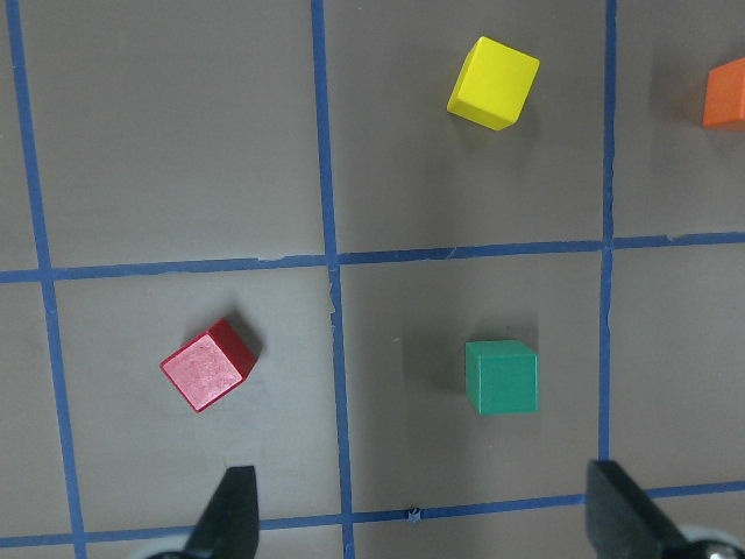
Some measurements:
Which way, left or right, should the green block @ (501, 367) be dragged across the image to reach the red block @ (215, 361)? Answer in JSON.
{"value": "left"}

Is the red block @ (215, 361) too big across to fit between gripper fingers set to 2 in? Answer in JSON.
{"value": true}

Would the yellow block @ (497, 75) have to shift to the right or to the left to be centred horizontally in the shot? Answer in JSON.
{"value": "left"}

